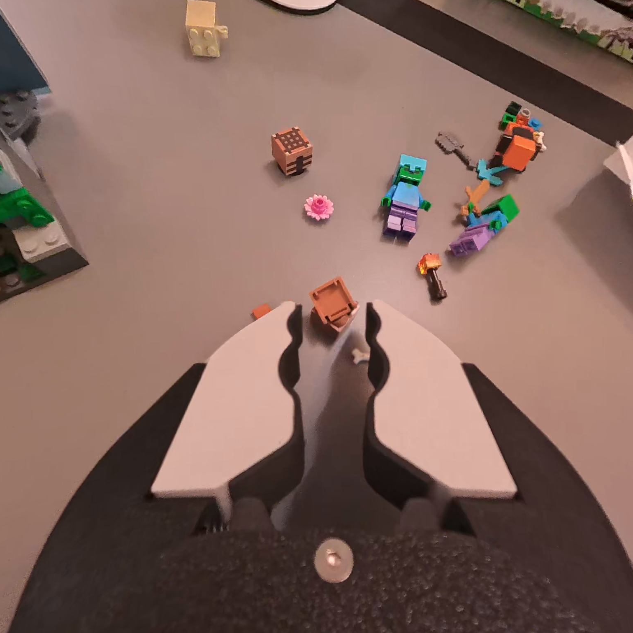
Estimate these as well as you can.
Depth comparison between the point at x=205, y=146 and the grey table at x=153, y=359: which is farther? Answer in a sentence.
Seen from the camera, of the point at x=205, y=146 and the grey table at x=153, y=359 the further one is the point at x=205, y=146.
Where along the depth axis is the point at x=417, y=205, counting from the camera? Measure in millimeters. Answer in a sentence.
Relative to the camera, the point at x=417, y=205 sits at a depth of 176 millimeters.
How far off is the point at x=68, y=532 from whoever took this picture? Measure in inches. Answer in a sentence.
In this image, the depth of the point at x=68, y=532 is roughly 2.3 inches.
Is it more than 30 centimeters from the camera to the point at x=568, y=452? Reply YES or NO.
NO
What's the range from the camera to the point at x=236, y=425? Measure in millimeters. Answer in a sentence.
The camera sees the point at x=236, y=425 at a depth of 76 millimeters.
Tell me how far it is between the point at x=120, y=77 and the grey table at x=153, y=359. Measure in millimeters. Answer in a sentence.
The estimated distance from the grey table at x=153, y=359 to the point at x=120, y=77 is 172 millimeters.
